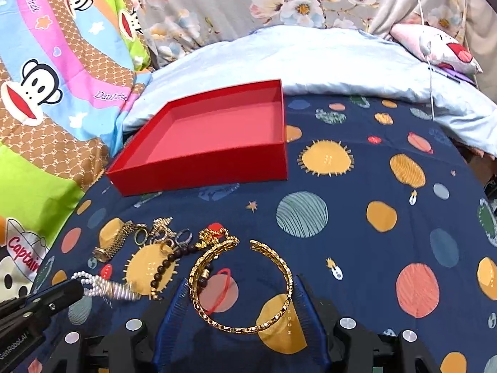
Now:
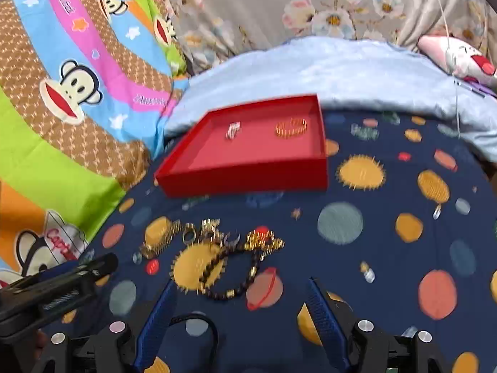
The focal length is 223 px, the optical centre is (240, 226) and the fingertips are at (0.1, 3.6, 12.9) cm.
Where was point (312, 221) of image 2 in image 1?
[270, 214]
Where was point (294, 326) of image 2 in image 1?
[254, 332]
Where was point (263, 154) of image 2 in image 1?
[220, 143]
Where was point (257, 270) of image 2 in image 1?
[210, 272]
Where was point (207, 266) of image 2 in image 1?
[158, 268]
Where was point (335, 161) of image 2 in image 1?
[297, 147]
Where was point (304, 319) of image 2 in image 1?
[264, 325]
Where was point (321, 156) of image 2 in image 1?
[280, 141]
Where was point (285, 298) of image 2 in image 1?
[241, 302]
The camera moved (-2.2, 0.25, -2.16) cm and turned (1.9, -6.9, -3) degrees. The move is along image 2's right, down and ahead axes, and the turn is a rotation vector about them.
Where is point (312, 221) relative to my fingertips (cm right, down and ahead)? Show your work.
Match in image 1: (270, 214)
Lens distortion: too large to triangulate
Estimated depth: about 23.2 cm
Right of the camera: about 7.7 cm
Down from the camera: about -0.5 cm
Offset = (right, down, depth) - fingertips = (7.7, -0.5, 23.2) - (0.1, 3.6, 12.9) = (7.6, -4.1, 10.3) cm
Would closing now pinch that exact spot? no
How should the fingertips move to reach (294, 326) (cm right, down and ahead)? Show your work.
Match in image 1: (254, 332)
Lens distortion: too large to triangulate
Estimated depth: about 17.2 cm
Right of the camera: about 4.6 cm
Down from the camera: about 8.5 cm
Offset = (right, down, depth) - fingertips = (4.6, 8.5, 17.2) - (0.1, 3.6, 12.9) = (4.5, 4.9, 4.3) cm
Would closing now pinch that exact spot? no
